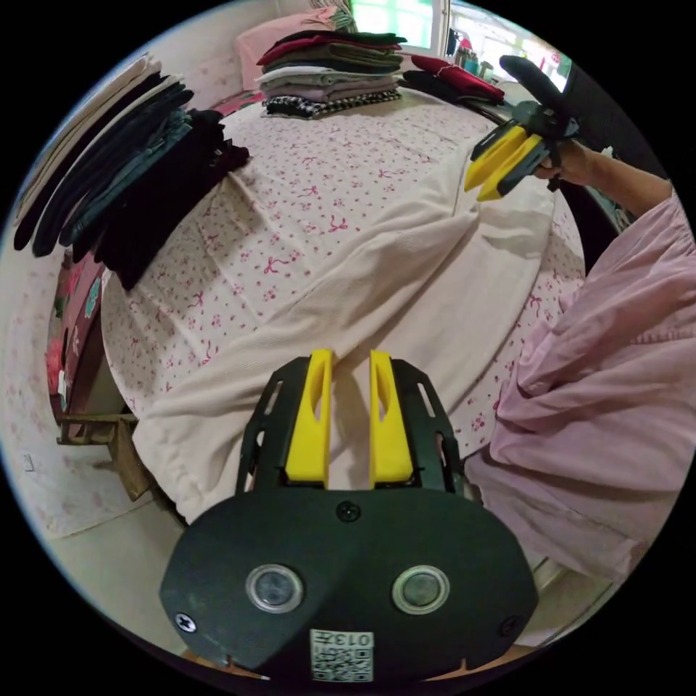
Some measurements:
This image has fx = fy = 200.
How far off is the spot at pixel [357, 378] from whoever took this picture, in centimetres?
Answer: 21.6 cm
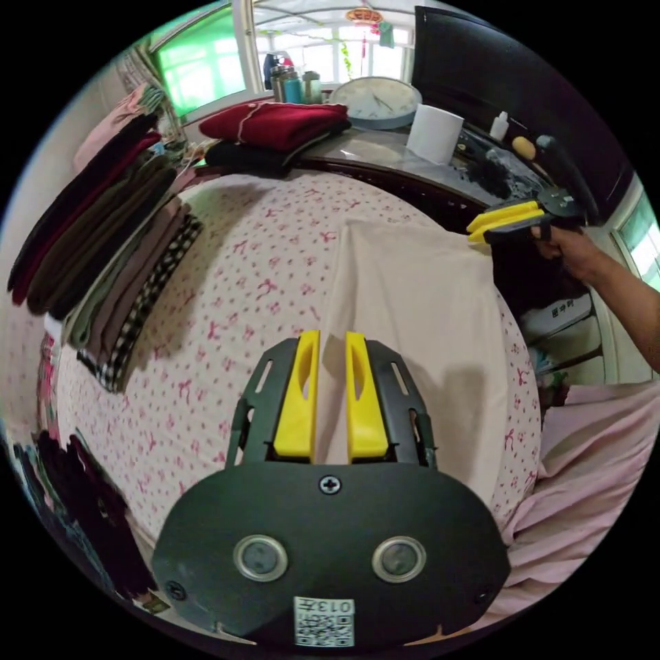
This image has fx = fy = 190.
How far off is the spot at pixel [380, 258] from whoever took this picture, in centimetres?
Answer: 27.3 cm
